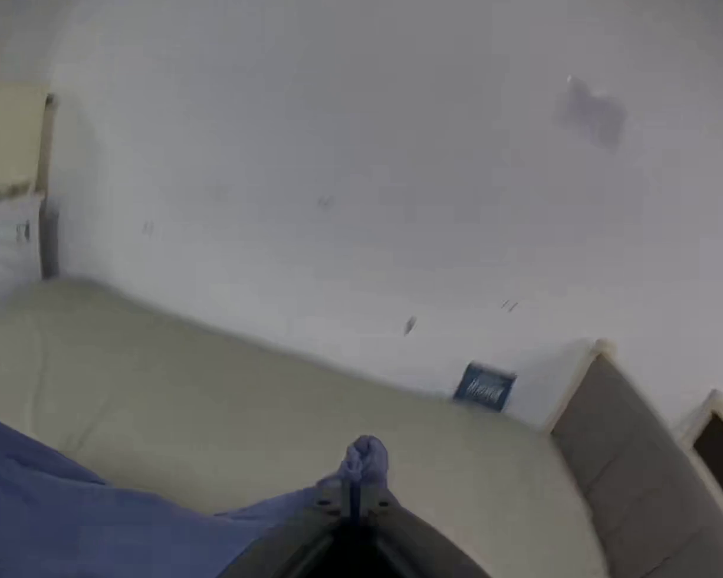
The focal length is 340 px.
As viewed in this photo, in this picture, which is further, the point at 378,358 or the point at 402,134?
the point at 378,358

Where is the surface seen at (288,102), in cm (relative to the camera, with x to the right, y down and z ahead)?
(-20.9, -55.0, 87.9)

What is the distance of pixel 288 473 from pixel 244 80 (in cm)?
108.4

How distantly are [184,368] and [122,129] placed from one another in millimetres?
898

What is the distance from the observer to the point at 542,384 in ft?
3.255

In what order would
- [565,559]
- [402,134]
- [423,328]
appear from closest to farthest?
[565,559], [402,134], [423,328]

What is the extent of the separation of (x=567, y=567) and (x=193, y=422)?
0.928m

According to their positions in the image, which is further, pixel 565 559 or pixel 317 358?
pixel 317 358

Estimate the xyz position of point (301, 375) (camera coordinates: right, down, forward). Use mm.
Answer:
(-192, 273, 1032)

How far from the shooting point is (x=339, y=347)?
1.041 metres

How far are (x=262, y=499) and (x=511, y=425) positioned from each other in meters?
0.862

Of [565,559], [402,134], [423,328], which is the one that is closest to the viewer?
[565,559]

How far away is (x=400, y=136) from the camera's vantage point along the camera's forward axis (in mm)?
875

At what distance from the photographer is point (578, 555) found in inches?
18.74

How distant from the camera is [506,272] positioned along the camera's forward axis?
92.8 cm

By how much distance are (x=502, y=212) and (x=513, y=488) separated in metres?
0.759

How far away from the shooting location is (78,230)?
1043 millimetres

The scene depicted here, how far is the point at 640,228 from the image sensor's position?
0.829m

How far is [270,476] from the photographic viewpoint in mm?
609

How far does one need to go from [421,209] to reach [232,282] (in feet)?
2.035

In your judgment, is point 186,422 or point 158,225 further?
point 158,225

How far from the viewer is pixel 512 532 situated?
0.562 metres

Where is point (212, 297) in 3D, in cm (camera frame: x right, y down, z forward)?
(-49.3, 1.8, 104.4)
